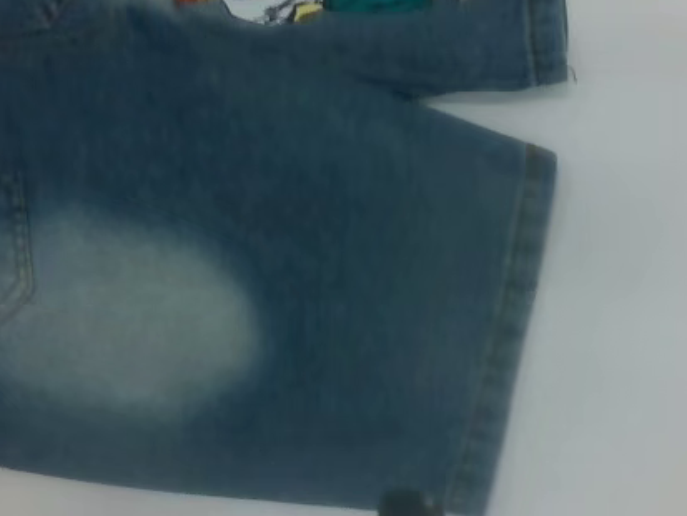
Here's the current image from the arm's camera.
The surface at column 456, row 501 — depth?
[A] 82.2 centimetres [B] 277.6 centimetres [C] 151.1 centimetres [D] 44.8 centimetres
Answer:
D
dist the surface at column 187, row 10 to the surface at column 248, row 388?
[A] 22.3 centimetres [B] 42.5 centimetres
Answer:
A
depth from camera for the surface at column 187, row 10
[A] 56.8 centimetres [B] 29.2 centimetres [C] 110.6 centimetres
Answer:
A
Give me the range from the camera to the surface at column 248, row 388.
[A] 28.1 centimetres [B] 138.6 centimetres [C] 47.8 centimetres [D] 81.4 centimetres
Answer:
C
